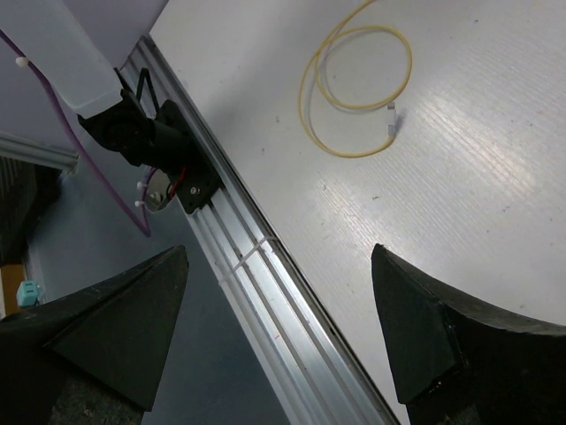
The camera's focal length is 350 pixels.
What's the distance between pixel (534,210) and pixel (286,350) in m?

0.260

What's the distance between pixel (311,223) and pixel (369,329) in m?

0.120

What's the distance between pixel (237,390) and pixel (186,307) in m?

0.128

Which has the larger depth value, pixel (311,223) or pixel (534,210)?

pixel (311,223)

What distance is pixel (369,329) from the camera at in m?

0.318

